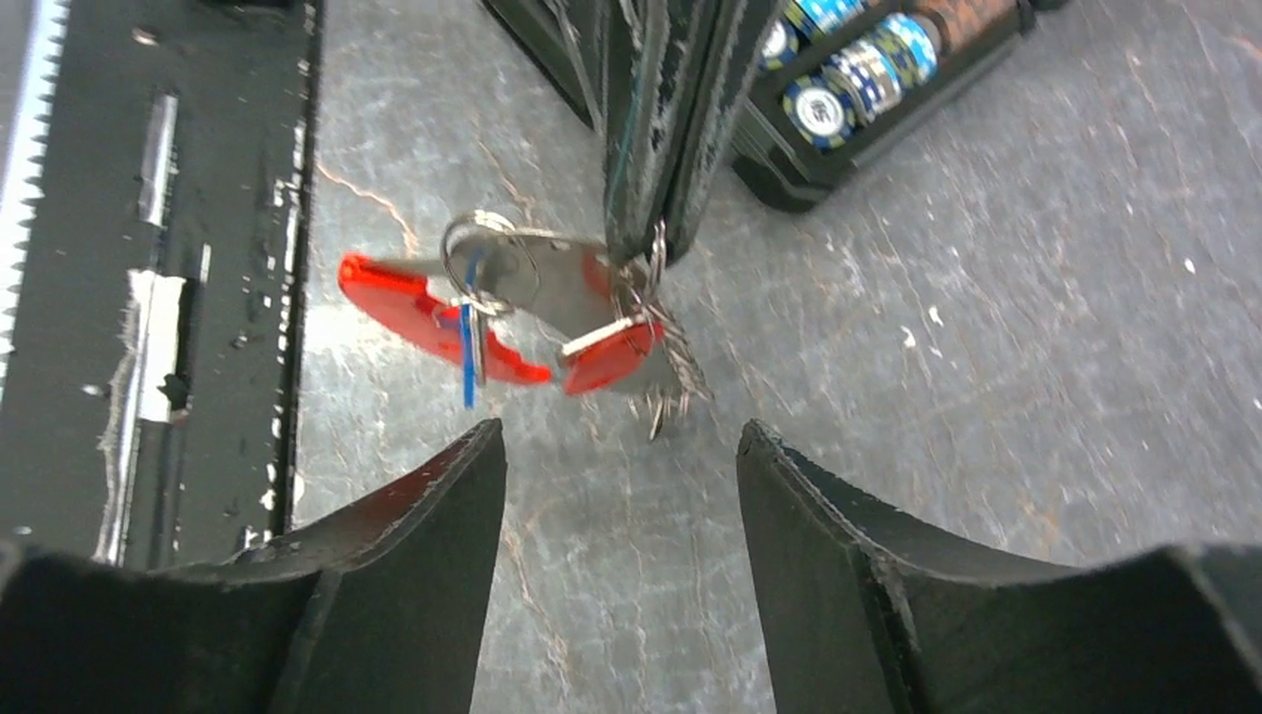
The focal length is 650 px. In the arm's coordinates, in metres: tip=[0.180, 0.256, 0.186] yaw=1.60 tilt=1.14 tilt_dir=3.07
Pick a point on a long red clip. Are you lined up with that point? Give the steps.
Long red clip: pixel (399, 307)
Spot straight below the gripper: (551, 478)
Offset right in the picture ≈ -0.054 m
Offset up in the picture ≈ 0.033 m
Picture right, in the arm's axes = (cos(yaw), sin(yaw)) = (cos(1.60), sin(1.60)) = (-0.029, 1.000)
Picture up, in the arm's axes = (-sin(yaw), cos(yaw)) = (-1.000, -0.029)
Move = offset right × picture right + offset up × picture up = -0.054 × (-0.029, 1.000) + 0.033 × (-1.000, -0.029) = (-0.031, -0.055) m
Target = tip + move = (0.180, 0.256) + (-0.031, -0.055) = (0.149, 0.201) m
Length of the move = √((-0.031)² + (-0.055)²) = 0.063 m
Lined up (within 0.02 m)? 0.063 ≥ 0.02, so no
